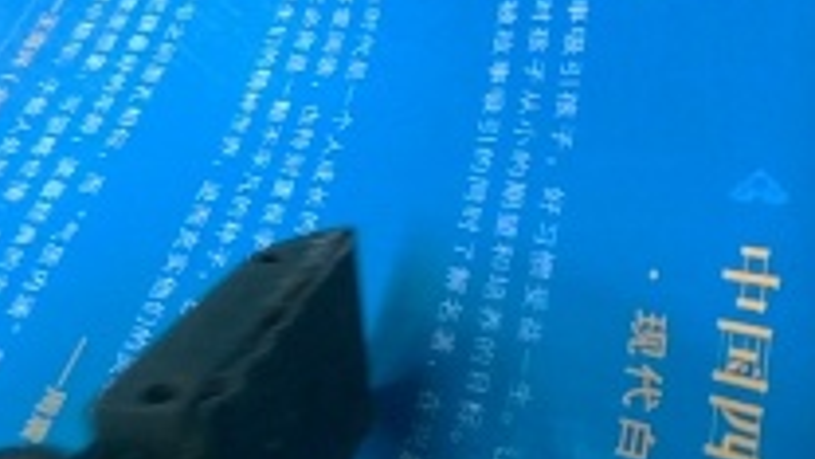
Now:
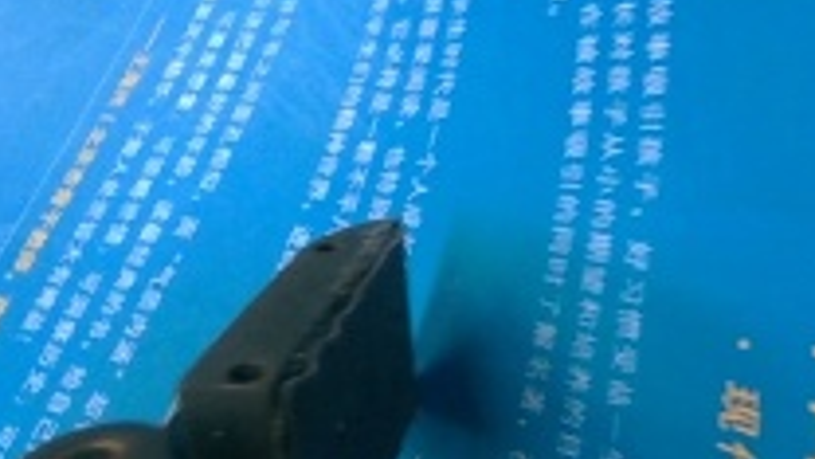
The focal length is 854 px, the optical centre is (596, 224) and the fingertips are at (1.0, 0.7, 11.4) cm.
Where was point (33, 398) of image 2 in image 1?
out of view
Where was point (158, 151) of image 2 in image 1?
[64, 109]
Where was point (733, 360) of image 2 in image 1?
[643, 290]
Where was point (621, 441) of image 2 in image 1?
[530, 375]
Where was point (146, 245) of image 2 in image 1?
[48, 201]
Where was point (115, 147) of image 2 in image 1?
[18, 105]
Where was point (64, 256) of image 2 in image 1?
out of view
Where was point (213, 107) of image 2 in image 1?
[123, 68]
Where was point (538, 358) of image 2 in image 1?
[451, 301]
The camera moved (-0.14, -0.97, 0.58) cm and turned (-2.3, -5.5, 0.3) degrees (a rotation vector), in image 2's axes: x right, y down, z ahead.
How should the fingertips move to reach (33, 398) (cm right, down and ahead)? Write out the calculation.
In image 1: out of view, so can't triangulate
Estimated depth ≈ 12.3 cm
Right of the camera = (x - centre x) × depth / focal length = (33 - 596) × 12.3 / 854 = -8.1 cm
Down from the camera = (y - centre y) × depth / focal length = (398 - 224) × 12.3 / 854 = 2.5 cm
From the fingertips = (right, down, depth) - fingertips = (-8.1, 2.5, 12.3) - (1.0, 0.7, 11.4) = (-9.1, 1.8, 0.9) cm
Between the fingers? no
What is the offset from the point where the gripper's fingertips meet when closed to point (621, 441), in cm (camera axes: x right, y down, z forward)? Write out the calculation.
In image 1: (530, 375)
Lens distortion: small
Without the rotation = (530, 375) rotated by (2.3, 5.5, -0.3) degrees = (613, 340)
Parallax in y = 340 - 441 = -101 px
Pixels from centre = 340 - 224 = 116 px
Depth = (focal length × move down - pixels from centre × move ahead) / parallax = (854 × (-0.97) - 116 × 0.58) / (-101) = (-828.38 - 67.28) / (-101) = -895.66 / (-101) = 8.9 cm
Right of the camera = (x - centre x) × depth / focal length = (621 - 596) × 8.9 / 854 = 0.3 cm
Down from the camera = (y - centre y) × depth / focal length = (441 - 224) × 8.9 / 854 = 2.3 cm
From the fingertips = (right, down, depth) - fingertips = (0.3, 2.3, 8.9) - (1.0, 0.7, 11.4) = (-0.7, 1.6, -2.5) cm
Between the fingers? maybe
